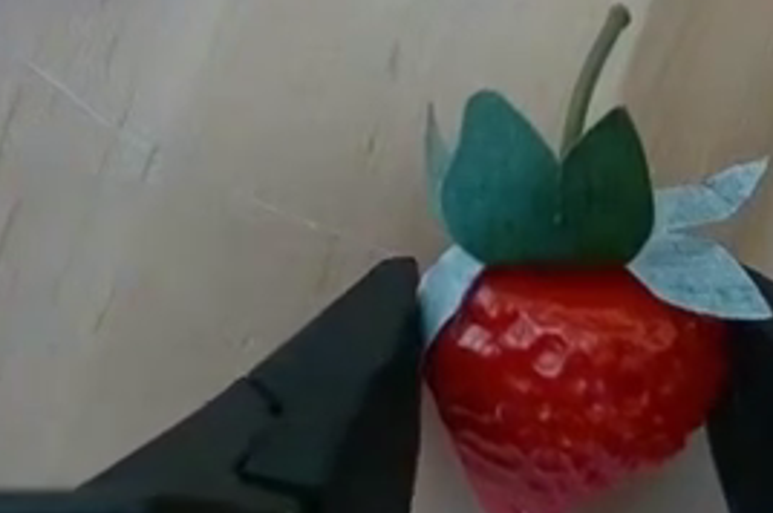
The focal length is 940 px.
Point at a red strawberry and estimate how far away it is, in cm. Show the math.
Location: (578, 373)
Endpoints: (453, 436), (676, 309)
Apparent span = sqrt((676 - 453)^2 + (436 - 309)^2) = 257 px
Physical span ≈ 2.5 cm
Distance from the camera = focal length * physical span / apparent span = 940 * 2.5 / 257 = 9.1 cm
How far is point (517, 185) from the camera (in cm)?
9.2
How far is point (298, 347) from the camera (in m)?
0.081
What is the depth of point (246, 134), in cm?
11.2
